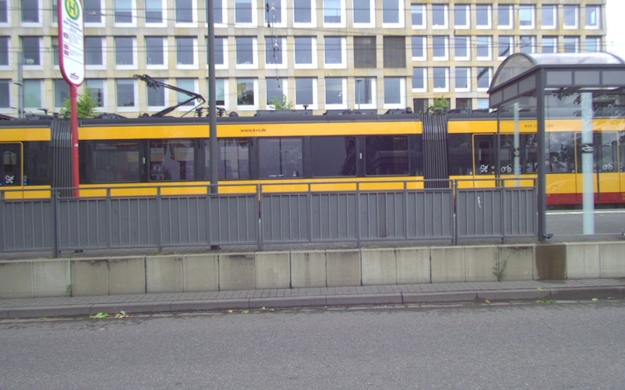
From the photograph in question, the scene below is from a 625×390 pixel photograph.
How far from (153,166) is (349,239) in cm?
992

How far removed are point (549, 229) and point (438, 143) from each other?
8247 mm

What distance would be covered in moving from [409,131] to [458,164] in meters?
1.96

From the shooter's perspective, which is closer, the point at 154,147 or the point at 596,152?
the point at 596,152

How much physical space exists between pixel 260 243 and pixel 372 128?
874 centimetres

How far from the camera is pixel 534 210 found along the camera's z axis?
612cm

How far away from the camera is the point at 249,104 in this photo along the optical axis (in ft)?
149

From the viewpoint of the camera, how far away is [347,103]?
3922 centimetres

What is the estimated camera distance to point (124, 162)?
1383cm

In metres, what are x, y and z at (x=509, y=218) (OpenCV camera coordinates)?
(2.87, 0.33, 6.10)

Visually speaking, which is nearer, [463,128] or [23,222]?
[23,222]

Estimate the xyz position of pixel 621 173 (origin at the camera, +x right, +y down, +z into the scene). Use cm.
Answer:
(1048, -73, 1399)

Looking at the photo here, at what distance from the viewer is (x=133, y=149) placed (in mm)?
13868

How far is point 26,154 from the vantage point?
1376 cm

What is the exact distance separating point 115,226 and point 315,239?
110 inches

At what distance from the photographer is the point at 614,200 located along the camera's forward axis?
551 inches

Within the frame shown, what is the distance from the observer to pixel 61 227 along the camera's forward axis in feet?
19.9

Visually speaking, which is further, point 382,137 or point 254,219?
point 382,137

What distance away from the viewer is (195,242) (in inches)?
239

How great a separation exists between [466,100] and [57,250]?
51.3 meters

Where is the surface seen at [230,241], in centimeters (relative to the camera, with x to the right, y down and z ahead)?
(-115, 64, 606)
